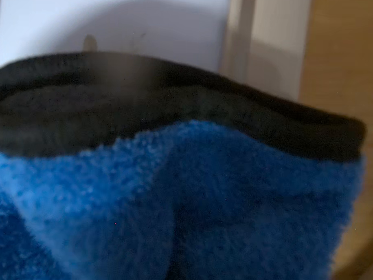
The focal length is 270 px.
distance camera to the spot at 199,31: 0.11 meters
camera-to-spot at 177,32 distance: 0.11 meters
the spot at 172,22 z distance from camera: 0.11 meters
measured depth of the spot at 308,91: 0.12 meters
